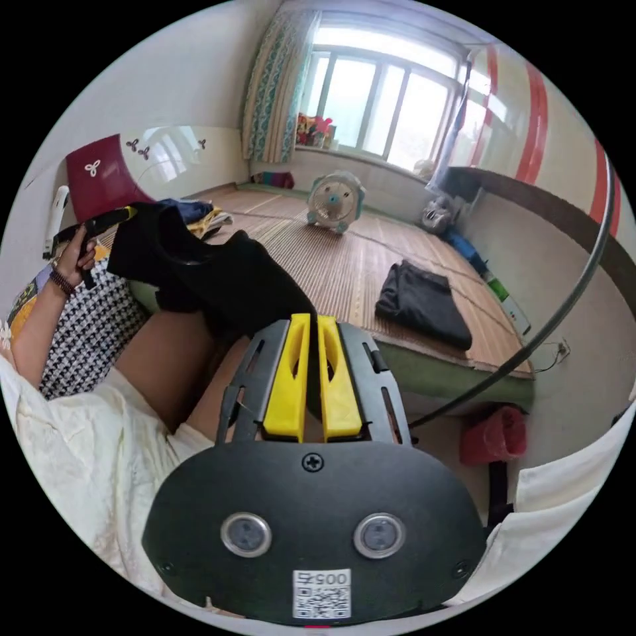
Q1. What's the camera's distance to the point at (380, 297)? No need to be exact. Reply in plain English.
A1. The distance from the camera to the point at (380, 297) is 72 cm.

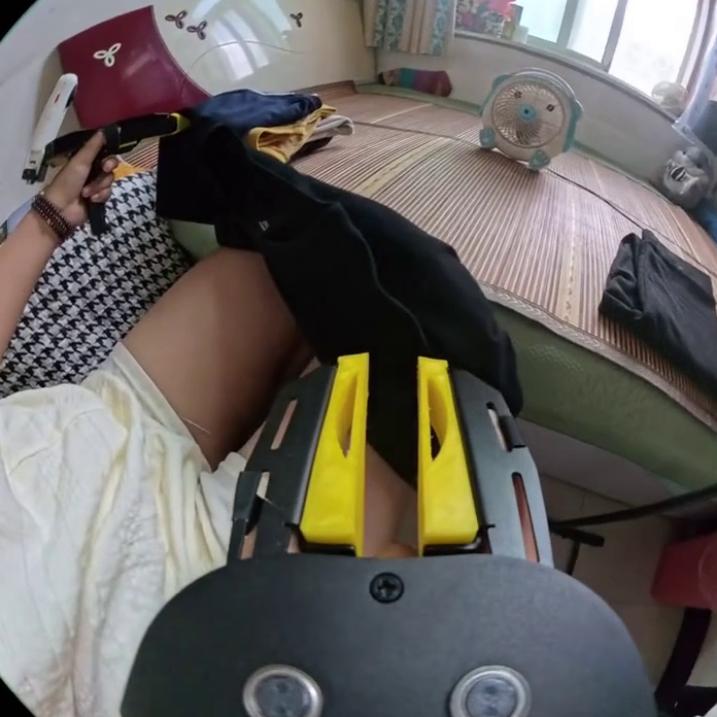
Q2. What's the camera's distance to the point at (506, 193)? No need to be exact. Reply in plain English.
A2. The distance from the camera to the point at (506, 193) is 70 cm.

